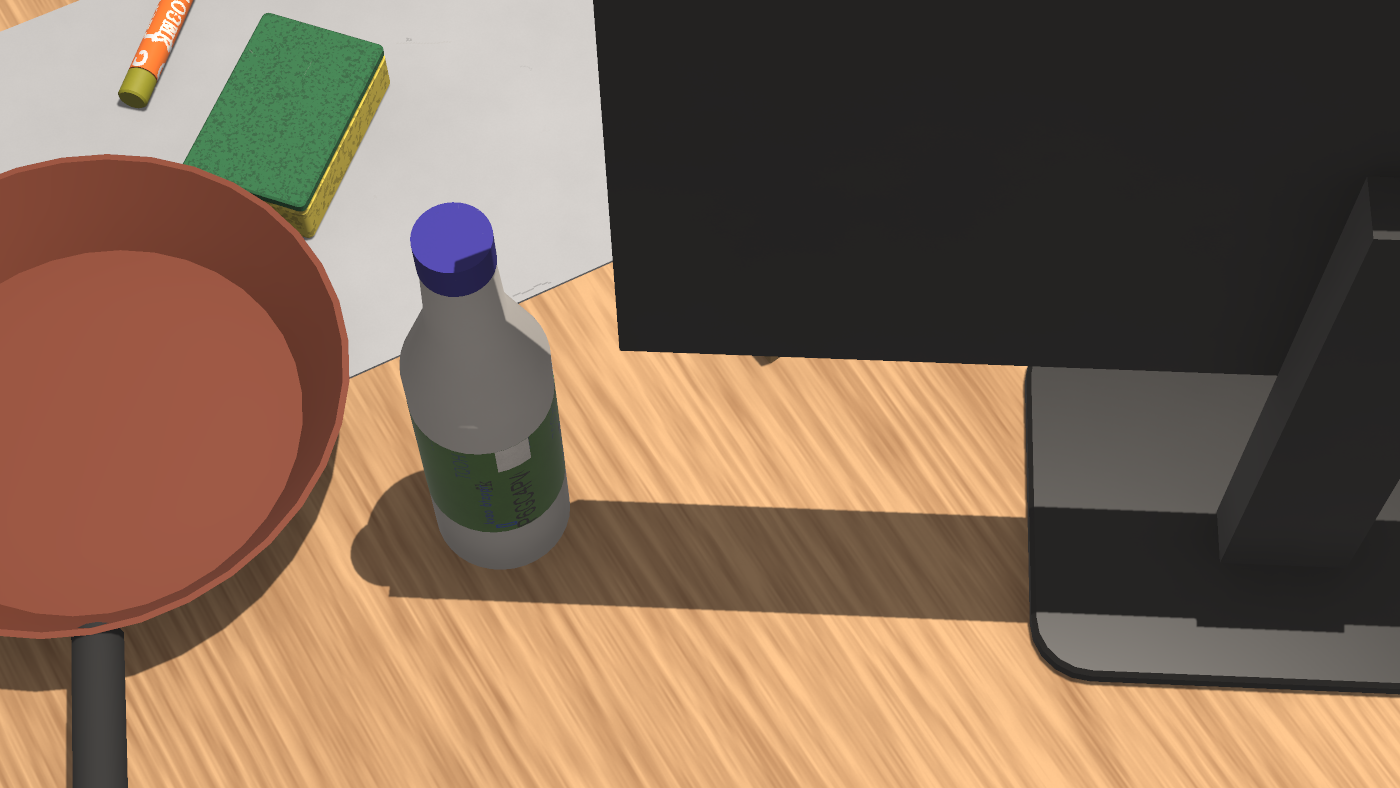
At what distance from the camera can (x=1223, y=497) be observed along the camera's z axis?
40.21 inches

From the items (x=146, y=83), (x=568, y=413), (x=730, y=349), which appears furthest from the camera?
(x=146, y=83)

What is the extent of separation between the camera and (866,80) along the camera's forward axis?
2.504 feet

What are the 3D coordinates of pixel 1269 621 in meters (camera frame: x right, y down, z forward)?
(0.246, 0.098, 1.011)

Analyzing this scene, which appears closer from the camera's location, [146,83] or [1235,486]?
[1235,486]

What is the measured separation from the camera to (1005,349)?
918 millimetres

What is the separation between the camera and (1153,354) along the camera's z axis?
0.916 meters

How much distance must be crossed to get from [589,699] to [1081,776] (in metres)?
0.211

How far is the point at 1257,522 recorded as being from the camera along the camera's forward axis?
3.232ft

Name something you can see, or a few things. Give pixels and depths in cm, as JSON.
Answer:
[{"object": "bottle", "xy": [482, 399], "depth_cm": 90.3}]

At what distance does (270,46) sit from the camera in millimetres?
1128

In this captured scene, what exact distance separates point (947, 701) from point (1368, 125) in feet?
1.116

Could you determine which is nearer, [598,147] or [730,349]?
[730,349]

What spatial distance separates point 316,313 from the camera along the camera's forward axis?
41.64 inches

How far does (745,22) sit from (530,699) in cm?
37.6

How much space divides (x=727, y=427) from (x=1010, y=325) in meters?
0.202

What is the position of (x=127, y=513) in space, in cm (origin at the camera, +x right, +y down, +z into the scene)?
(-25.5, 5.3, 104.3)

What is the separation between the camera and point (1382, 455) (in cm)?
92.5
